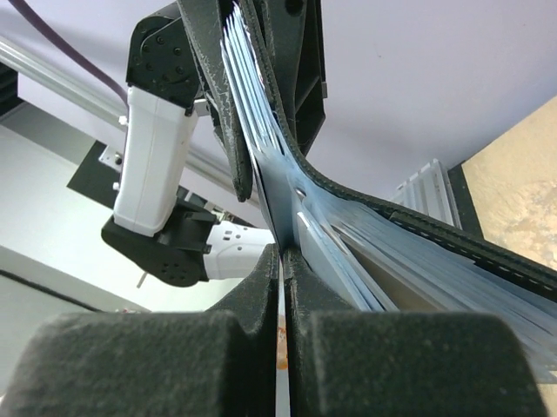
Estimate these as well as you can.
> Say the depth of point (5, 160).
110.7 inches.
> Say the depth of the credit cards at (374, 251).
4.1 inches.
> Say the depth of point (212, 71).
5.8 inches.
> Say the depth of point (18, 137).
117.3 inches.
> Say the depth of point (74, 238).
105.9 inches.
> Say the depth of point (303, 184).
4.1 inches.
> Estimate the camera's range to point (411, 50).
20.3 inches.
> For this image, determine the depth of point (248, 77).
4.3 inches.
